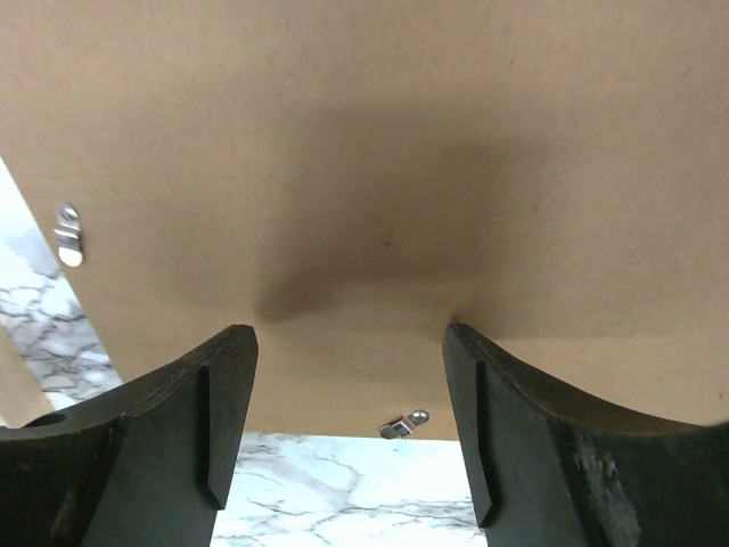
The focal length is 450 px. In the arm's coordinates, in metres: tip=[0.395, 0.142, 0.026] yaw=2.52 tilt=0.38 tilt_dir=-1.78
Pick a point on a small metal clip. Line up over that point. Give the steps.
Small metal clip: at (66, 233)
Where the gripper would land: (354, 319)
Error right in the picture ≈ -0.100 m
Error up in the picture ≈ 0.029 m
Picture right, in the arm's axes = (cos(yaw), sin(yaw)) = (cos(2.52), sin(2.52)) = (-0.813, 0.582)
Picture up, in the arm's axes = (-sin(yaw), cos(yaw)) = (-0.582, -0.813)
Move = error right * picture right + error up * picture up = -0.100 * (-0.813, 0.582) + 0.029 * (-0.582, -0.813) = (0.064, -0.082) m
Goal = tip + move = (0.395, 0.142) + (0.064, -0.082) = (0.459, 0.060) m
Distance to move = sqrt(0.064^2 + (-0.082)^2) = 0.104 m
Lined up already (within 0.02 m)? 0.104 >= 0.02, so no
